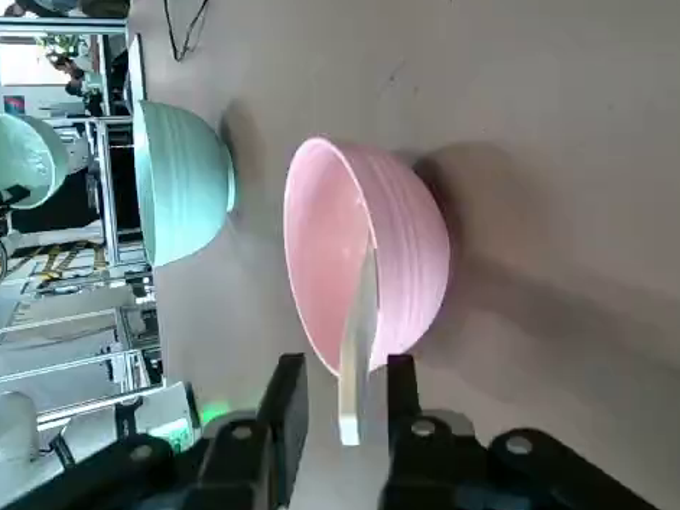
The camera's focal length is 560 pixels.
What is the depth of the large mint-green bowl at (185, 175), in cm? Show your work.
Physical size ~ 16.7 cm
Opposite edges: (179, 108), (191, 254)
Size in pixels = sqrt((191 - 179)**2 + (254 - 108)**2) = 146 px
Depth = focal length * physical size / size in pixels = 560 * 16.7 / 146 = 64.1 cm
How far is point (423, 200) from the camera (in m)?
0.258
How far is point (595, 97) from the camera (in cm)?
19.4
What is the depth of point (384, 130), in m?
0.331
